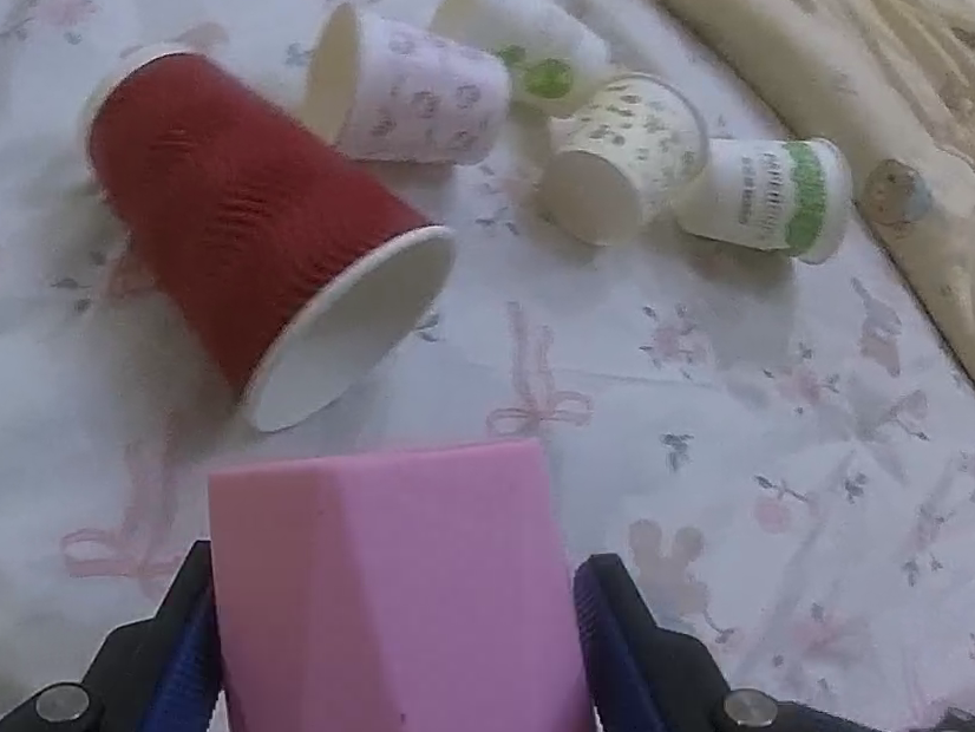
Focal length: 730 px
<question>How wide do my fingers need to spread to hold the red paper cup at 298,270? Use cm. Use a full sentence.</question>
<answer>A gripper closing on the red paper cup at 298,270 needs an opening of about 6.8 cm.</answer>
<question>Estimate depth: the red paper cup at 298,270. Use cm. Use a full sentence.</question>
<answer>The image puts the red paper cup at 298,270 at a depth of 19.0 cm.</answer>
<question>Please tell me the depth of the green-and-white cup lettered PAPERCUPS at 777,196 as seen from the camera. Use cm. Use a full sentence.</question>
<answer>From the viewpoint of this photo, the green-and-white cup lettered PAPERCUPS at 777,196 is 33.1 cm away.</answer>
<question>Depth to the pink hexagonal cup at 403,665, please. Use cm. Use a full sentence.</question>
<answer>The depth of the pink hexagonal cup at 403,665 is 8.0 cm.</answer>
